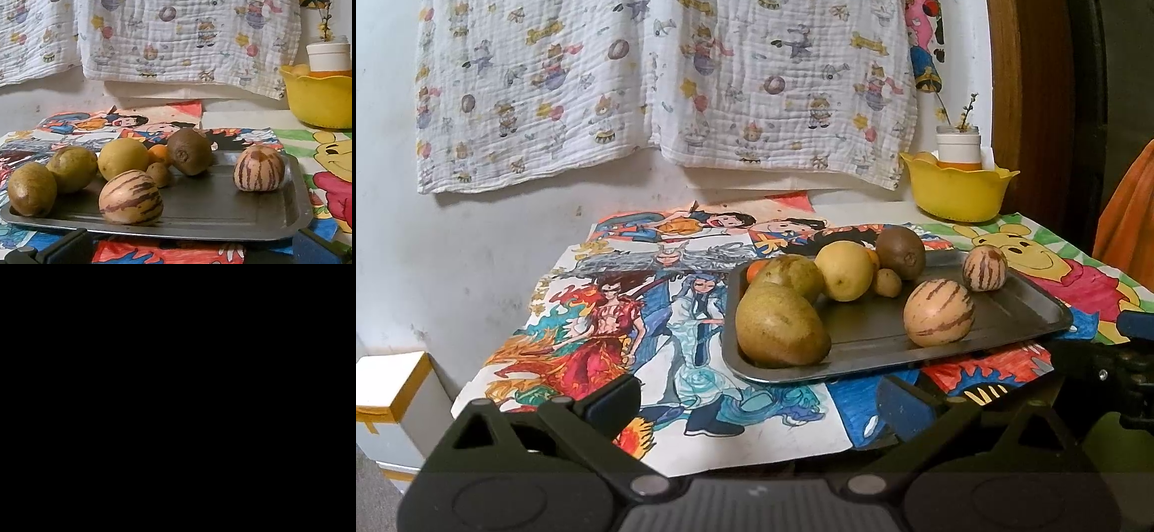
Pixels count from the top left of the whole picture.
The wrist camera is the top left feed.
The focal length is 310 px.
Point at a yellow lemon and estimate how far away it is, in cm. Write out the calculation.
Pixel: (123, 159)
Opposite edges: (98, 163), (148, 150)
Size in pixels = √((148 - 98)² + (163 - 150)²) = 52 px
Real size ≈ 5.9 cm
Distance = focal length · real size / size in pixels = 310 · 5.9 / 52 = 35.2 cm
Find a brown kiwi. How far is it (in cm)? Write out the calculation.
Pixel: (189, 151)
Opposite edges: (181, 128), (199, 174)
Size in pixels = √((199 - 181)² + (174 - 128)²) = 49 px
Real size ≈ 5.8 cm
Distance = focal length · real size / size in pixels = 310 · 5.8 / 49 = 36.7 cm
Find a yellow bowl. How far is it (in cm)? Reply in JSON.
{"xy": [334, 102], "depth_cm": 47.2}
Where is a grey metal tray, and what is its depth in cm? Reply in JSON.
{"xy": [230, 215], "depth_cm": 27.7}
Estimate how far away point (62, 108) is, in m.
0.720
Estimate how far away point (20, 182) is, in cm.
26.8
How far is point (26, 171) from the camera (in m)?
0.279
